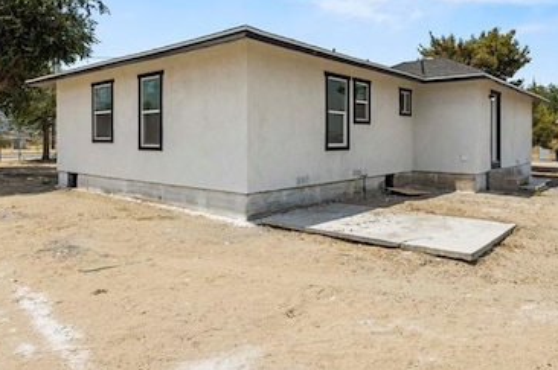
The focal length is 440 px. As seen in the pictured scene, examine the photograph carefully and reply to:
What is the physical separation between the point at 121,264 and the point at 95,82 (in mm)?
6622

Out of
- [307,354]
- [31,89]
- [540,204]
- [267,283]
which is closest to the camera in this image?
[307,354]

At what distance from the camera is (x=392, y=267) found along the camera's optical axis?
5173 millimetres

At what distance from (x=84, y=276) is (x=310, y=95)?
199 inches

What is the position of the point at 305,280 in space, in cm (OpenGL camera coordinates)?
(29, -98, -476)

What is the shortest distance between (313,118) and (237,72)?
194 cm

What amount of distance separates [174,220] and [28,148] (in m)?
37.3

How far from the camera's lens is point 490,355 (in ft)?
10.2

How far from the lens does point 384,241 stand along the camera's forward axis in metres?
5.95

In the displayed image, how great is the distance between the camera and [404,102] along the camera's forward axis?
11264 millimetres

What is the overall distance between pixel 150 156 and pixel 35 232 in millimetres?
2742

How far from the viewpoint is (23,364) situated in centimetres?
312

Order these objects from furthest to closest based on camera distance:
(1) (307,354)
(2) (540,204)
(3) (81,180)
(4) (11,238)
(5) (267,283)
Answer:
1. (3) (81,180)
2. (2) (540,204)
3. (4) (11,238)
4. (5) (267,283)
5. (1) (307,354)

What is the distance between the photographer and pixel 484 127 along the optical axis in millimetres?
10993

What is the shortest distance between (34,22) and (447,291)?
12.5m

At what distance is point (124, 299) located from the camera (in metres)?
4.29

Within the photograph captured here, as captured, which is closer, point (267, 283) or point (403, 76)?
point (267, 283)

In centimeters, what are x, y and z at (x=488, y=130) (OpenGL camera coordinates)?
(553, 147, -1133)

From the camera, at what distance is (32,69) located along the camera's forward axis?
1334 centimetres

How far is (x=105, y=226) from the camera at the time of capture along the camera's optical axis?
7367 millimetres

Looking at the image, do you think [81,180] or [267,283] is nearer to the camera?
[267,283]

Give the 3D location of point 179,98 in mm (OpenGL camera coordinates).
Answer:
(-1878, 1671, -8299)
